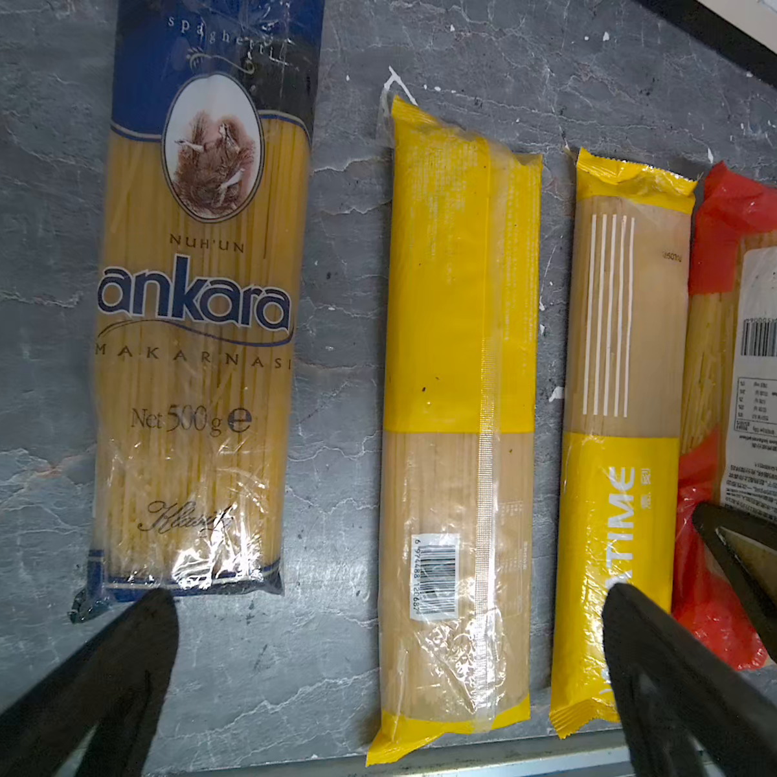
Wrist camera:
Operator: Project the fingertip-to-blue ankara bag @ (196, 322) vector onto the approach axis: how long is it? Tell me briefly.
Robot: Looks like 10.1 centimetres.
Operator: Relative to where the hand is now, is the blue ankara bag @ (196, 322) left or right? Answer in a sentence.
Robot: I'm going with left.
Operator: in gripper frame, up/down to the blue ankara bag @ (196, 322)? Tell me briefly.
Robot: Roughly 2.6 centimetres up.
